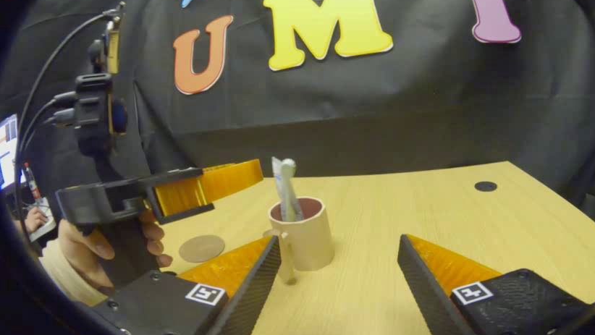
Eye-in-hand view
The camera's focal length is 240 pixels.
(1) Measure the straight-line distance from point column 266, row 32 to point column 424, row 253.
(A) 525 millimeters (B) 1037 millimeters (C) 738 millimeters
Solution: C
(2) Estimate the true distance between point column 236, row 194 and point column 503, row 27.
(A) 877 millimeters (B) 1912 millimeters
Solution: A
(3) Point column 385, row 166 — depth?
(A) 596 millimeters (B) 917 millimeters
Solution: A
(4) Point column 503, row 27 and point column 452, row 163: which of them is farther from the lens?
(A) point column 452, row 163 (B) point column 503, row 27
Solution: A
